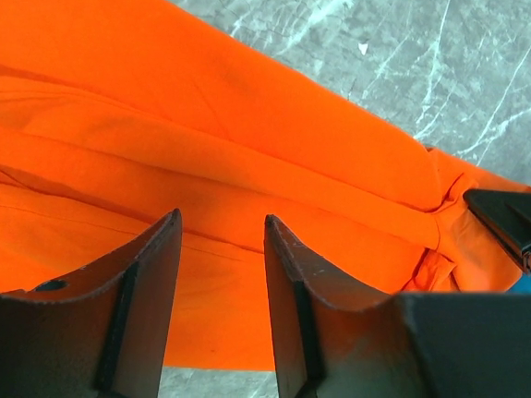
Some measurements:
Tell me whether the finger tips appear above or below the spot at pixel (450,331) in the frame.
above

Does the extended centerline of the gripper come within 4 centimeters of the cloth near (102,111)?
no

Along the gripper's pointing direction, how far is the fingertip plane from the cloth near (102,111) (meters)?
0.072

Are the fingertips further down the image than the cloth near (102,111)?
yes

